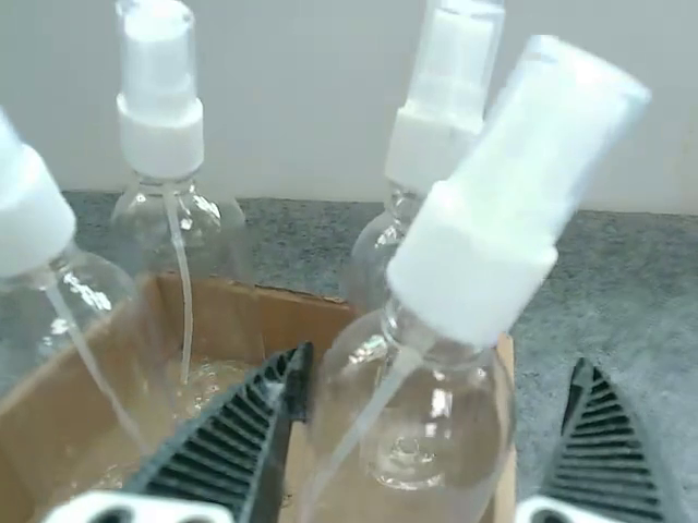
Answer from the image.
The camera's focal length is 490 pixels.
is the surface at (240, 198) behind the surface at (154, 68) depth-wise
Yes
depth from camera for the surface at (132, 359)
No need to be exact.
128 mm
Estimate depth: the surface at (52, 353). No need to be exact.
114 mm
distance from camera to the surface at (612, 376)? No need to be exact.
218 mm
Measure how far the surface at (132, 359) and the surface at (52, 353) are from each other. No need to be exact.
19 mm
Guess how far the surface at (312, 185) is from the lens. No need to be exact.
358 mm
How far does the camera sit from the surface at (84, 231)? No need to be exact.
315 mm
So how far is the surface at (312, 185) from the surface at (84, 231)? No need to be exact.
152 mm
